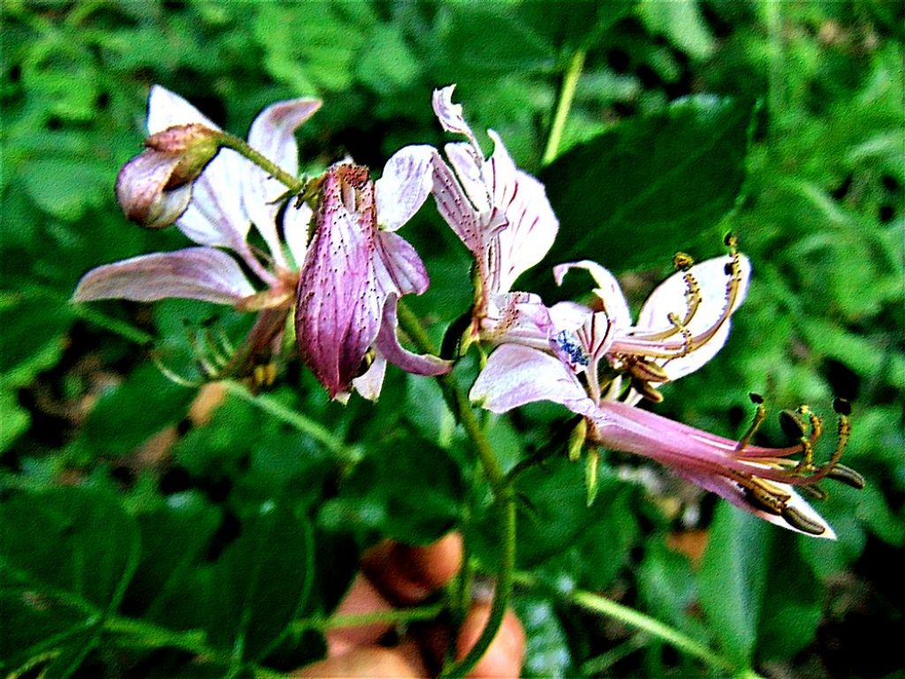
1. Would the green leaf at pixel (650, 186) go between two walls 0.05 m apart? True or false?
True.
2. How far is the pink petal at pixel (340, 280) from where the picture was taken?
0.137 m.
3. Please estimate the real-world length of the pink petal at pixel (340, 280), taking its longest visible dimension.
0.025 m.
